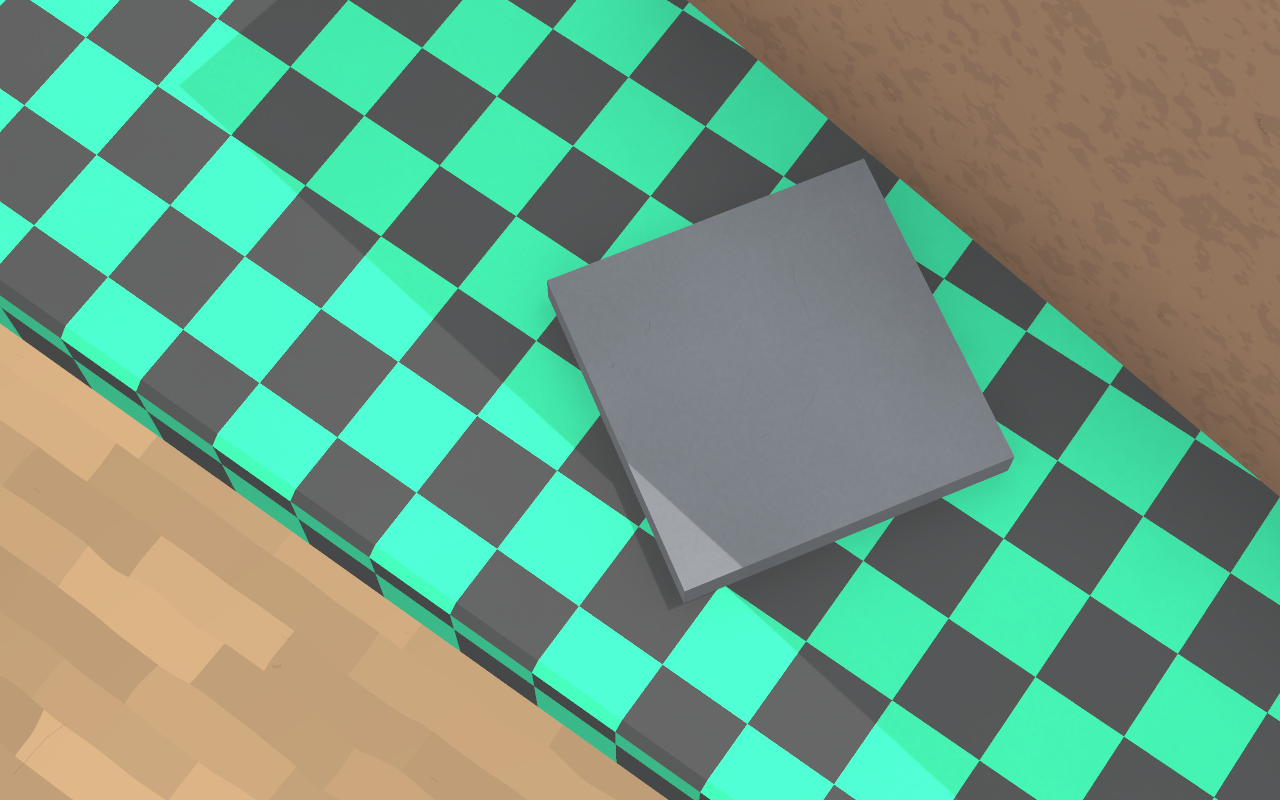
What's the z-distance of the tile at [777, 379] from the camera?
40.5 cm.
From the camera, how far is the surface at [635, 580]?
40.0 cm.
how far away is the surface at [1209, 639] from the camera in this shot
39.7 cm.
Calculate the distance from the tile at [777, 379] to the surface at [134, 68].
13.6 cm.
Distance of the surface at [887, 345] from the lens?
40.7 cm.
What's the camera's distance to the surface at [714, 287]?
41.1 cm.
